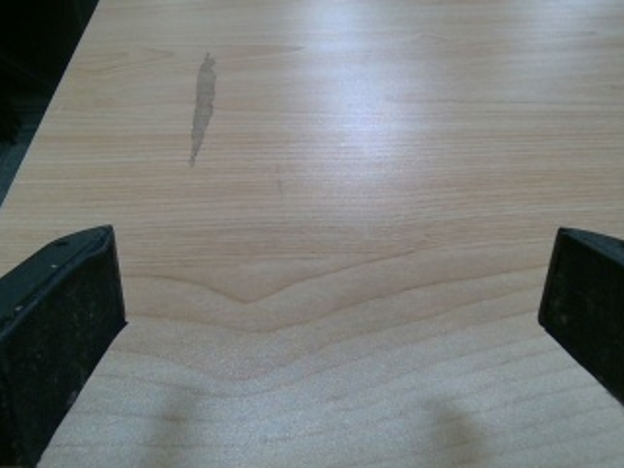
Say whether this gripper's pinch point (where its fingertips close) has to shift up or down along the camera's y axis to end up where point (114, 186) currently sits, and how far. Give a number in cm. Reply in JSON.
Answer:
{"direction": "up", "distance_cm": 2.1}

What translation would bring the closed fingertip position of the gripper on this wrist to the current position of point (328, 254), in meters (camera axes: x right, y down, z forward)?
(0.002, 0.005, 0.036)

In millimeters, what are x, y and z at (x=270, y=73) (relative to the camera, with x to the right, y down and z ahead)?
(-22, -85, 222)

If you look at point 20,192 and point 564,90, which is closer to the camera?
point 20,192

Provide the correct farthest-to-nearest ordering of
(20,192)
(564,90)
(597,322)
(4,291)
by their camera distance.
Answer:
(564,90) > (20,192) > (597,322) > (4,291)

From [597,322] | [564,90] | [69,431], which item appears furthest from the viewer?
[564,90]

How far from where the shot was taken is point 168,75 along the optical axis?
218 mm

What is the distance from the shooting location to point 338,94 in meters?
0.21

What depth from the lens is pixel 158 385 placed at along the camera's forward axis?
116 millimetres

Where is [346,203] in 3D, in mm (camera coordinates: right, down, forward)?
(13, -12, 164)

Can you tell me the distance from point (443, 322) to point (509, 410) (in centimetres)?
2.9

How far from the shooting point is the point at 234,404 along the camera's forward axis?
11.3cm

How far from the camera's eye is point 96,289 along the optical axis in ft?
0.26

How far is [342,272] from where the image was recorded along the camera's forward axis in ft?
0.47

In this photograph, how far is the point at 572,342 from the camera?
8.8cm

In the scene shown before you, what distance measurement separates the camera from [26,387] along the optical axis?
58 mm

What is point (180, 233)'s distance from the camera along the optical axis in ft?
0.49

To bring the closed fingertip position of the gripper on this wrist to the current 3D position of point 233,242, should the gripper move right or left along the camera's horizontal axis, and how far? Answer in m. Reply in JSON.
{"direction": "left", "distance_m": 0.031}

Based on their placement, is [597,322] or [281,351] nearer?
[597,322]

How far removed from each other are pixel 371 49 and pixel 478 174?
108 millimetres

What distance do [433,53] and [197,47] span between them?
134mm

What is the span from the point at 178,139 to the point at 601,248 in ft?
0.52

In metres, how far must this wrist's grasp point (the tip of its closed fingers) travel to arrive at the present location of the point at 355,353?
0.04

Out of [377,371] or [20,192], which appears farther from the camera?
[20,192]

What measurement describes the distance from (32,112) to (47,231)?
128.1 centimetres

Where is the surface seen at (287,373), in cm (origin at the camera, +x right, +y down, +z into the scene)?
(-0.7, 4.0, 12.0)
